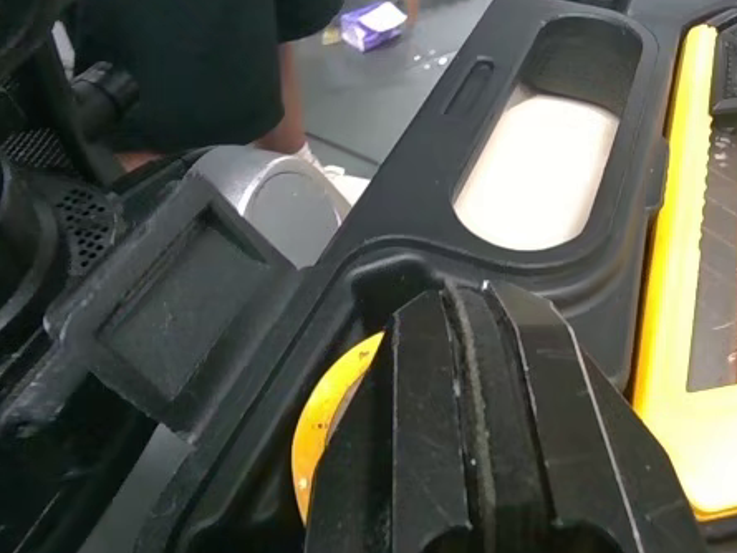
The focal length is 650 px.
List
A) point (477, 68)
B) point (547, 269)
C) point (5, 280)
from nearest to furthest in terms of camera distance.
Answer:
point (547, 269), point (477, 68), point (5, 280)

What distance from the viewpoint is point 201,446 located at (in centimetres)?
9.1

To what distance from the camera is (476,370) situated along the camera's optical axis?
69 millimetres

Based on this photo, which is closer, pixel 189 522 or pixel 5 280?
pixel 189 522

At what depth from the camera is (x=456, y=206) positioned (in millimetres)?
122

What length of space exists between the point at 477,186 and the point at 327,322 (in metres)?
0.04

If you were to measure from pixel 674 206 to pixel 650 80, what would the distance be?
3.5cm

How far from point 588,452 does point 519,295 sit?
0.03 meters

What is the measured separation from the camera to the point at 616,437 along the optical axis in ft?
0.21

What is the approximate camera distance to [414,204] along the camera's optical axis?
0.12m

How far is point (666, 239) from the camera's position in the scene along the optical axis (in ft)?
0.38

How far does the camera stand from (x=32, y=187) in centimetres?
23.3

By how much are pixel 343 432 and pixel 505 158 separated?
0.09m

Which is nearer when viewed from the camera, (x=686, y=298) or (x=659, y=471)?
(x=659, y=471)

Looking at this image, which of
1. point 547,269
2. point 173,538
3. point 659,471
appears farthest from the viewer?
point 547,269

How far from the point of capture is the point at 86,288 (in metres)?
0.09

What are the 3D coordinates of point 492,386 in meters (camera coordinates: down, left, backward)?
(0.011, -0.013, -0.067)

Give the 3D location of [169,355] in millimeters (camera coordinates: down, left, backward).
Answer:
(11, 27, -92)

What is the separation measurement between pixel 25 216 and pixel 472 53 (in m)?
0.16

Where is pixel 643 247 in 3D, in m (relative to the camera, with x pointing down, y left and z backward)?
(-0.005, -0.050, -0.113)

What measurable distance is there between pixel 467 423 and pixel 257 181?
27.3 centimetres

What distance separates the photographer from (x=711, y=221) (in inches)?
4.69

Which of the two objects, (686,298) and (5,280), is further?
(5,280)
